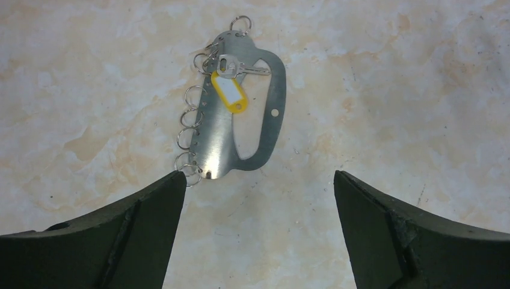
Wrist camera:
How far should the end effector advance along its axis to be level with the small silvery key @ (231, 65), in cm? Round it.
Around 15 cm forward.
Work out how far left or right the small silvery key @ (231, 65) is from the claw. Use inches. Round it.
From here, 1 in to the left.
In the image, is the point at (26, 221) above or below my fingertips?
The point at (26, 221) appears below the fingertips in the image.
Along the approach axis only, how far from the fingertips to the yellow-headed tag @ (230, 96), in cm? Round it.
I'd say 12 cm.
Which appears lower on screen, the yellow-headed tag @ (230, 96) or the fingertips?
The fingertips are lower in the picture.
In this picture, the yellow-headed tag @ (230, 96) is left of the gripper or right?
Looks like left.
